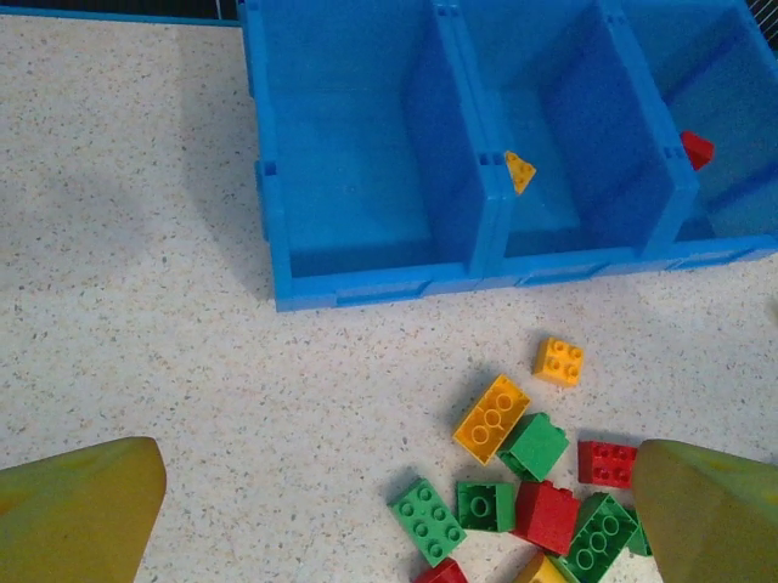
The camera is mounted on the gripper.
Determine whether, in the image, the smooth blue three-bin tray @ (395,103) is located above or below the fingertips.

above

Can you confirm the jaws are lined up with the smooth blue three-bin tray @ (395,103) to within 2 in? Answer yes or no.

yes

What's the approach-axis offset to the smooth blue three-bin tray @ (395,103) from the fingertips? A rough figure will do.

43 cm

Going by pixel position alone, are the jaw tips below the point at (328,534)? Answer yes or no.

no

